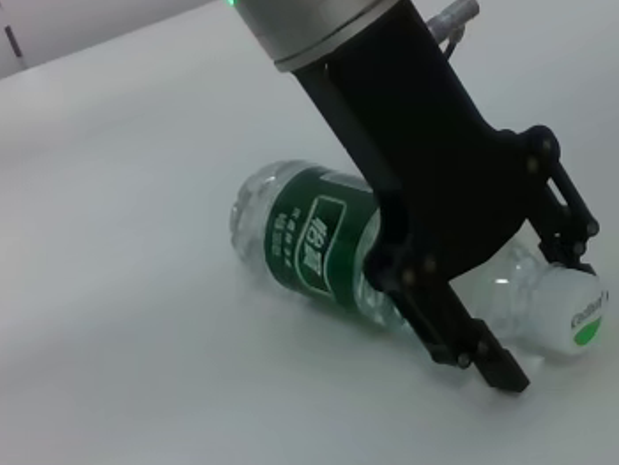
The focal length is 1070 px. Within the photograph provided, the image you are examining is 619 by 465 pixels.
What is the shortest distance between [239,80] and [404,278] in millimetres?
411

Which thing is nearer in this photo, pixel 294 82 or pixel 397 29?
pixel 397 29

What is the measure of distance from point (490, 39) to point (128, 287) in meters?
0.301

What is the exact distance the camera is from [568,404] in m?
0.407

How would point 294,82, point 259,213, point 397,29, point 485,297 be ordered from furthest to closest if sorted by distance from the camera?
point 294,82 → point 259,213 → point 485,297 → point 397,29

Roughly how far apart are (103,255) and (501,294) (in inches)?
10.30

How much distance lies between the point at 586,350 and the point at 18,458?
0.797ft

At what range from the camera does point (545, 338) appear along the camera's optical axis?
1.316 ft

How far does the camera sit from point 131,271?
57.2 centimetres

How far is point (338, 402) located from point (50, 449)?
0.125 meters

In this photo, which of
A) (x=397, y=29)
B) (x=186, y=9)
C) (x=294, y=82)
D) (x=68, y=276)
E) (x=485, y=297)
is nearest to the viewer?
(x=397, y=29)

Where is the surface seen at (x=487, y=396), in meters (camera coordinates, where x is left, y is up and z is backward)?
(-0.071, -0.066, -0.421)

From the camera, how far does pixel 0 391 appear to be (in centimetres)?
50.9

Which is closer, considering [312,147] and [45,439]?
[45,439]

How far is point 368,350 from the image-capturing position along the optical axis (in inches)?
18.36

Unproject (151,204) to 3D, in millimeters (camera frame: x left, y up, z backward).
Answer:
(90, 16, -629)

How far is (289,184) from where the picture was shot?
46.6cm

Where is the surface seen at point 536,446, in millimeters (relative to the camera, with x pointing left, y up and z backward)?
(-85, -80, -392)

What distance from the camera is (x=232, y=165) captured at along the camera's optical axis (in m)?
0.645

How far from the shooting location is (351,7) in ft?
1.088

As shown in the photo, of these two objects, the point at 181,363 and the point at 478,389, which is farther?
the point at 181,363

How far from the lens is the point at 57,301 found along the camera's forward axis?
564mm

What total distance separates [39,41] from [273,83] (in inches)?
9.33
